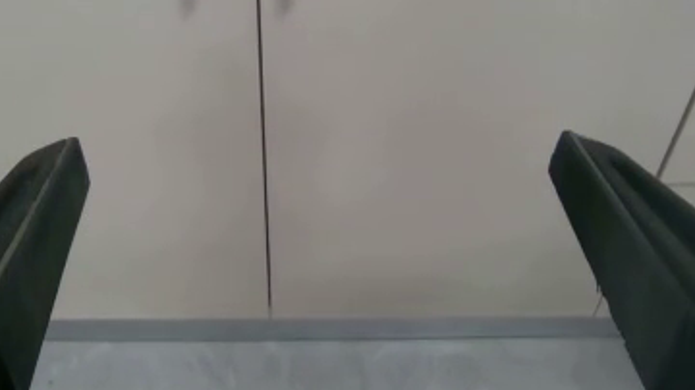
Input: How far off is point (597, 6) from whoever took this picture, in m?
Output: I'd say 0.511 m.
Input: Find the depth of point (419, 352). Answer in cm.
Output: Around 84.7 cm.
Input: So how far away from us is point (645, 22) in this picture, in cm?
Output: I'd say 52.4 cm.
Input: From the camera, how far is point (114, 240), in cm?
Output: Maybe 63.0 cm.
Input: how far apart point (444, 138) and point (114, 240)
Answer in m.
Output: About 0.343 m apart.
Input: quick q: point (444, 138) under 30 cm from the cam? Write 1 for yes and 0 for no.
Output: 0
